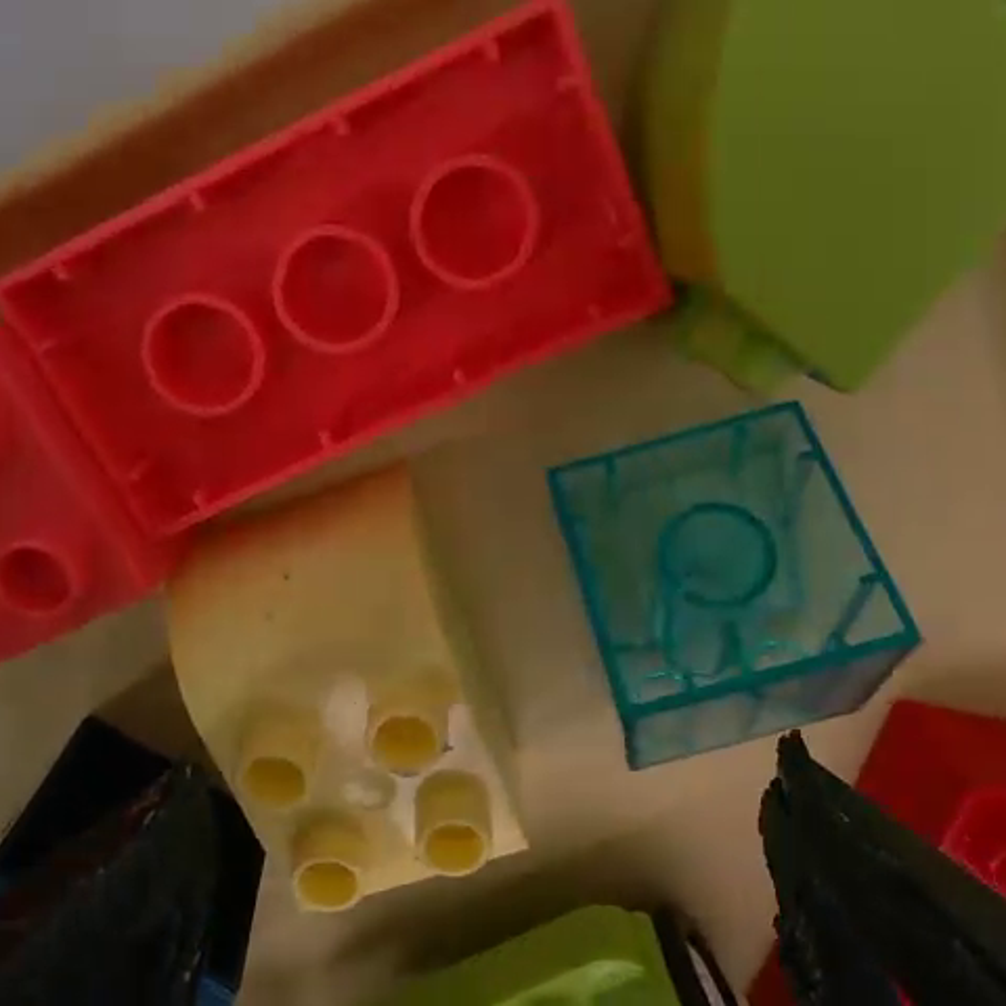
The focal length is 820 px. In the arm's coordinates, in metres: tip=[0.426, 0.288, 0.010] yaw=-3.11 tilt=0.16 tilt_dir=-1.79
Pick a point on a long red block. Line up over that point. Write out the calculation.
Long red block: pixel (336, 283)
Going straight down, the gripper lands at: (475, 762)
Gap right in the picture: about -0.015 m
Gap up in the picture: about 0.059 m
Picture right, in the arm's axes = (cos(yaw), sin(yaw)) = (cos(-3.11), sin(-3.11)) = (-1.000, -0.032)
Picture up, in the arm's axes = (-sin(yaw), cos(yaw)) = (0.032, -1.000)
Move = gap right * picture right + gap up * picture up = -0.015 * (-1.000, -0.032) + 0.059 * (0.032, -1.000) = (0.017, -0.059) m
Target = tip + move = (0.426, 0.288) + (0.017, -0.059) = (0.443, 0.229) m
Length of the move = sqrt(0.017^2 + (-0.059)^2) = 0.061 m
Already lined up (within 0.02 m)? 0.061 >= 0.02, so no
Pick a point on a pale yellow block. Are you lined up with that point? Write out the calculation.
Pale yellow block: pixel (342, 671)
Going straight down, the gripper lands at: (475, 762)
Gap right in the picture: about -0.016 m
Gap up in the picture: about 0.013 m
Picture right, in the arm's axes = (cos(yaw), sin(yaw)) = (cos(-3.11), sin(-3.11)) = (-1.000, -0.032)
Picture up, in the arm's axes = (-sin(yaw), cos(yaw)) = (0.032, -1.000)
Move = gap right * picture right + gap up * picture up = -0.016 * (-1.000, -0.032) + 0.013 * (0.032, -1.000) = (0.016, -0.012) m
Target = tip + move = (0.426, 0.288) + (0.016, -0.012) = (0.442, 0.276) m
Length of the move = sqrt(0.016^2 + (-0.012)^2) = 0.02000 m
Lined up (within 0.02 m)? 0.02000 >= 0.02, so no
